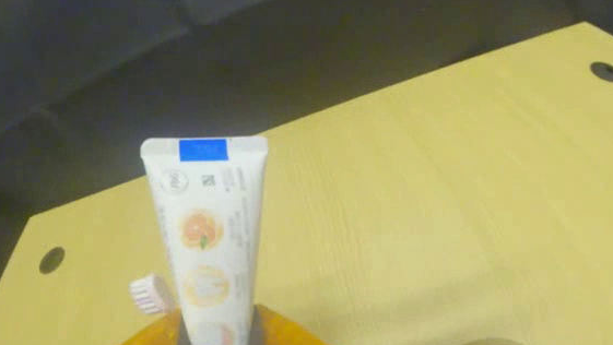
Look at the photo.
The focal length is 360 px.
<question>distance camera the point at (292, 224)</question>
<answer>33.9 cm</answer>
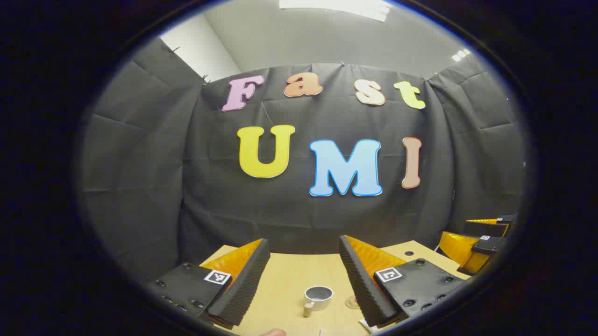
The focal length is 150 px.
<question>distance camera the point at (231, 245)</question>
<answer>75.8 cm</answer>
